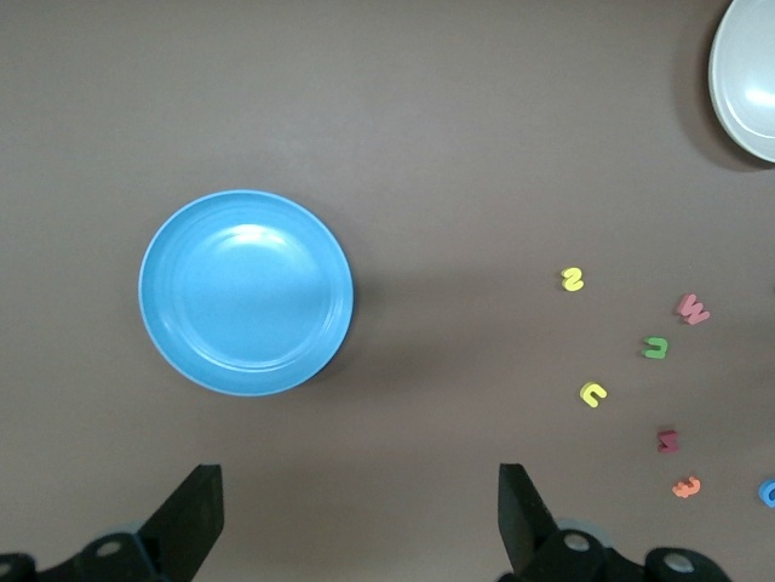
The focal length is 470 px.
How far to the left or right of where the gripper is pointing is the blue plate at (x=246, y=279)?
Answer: 13.1 cm to the left
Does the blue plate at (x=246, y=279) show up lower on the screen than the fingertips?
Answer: no
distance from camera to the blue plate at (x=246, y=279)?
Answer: 45.5 cm
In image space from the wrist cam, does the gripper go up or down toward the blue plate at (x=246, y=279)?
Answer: up
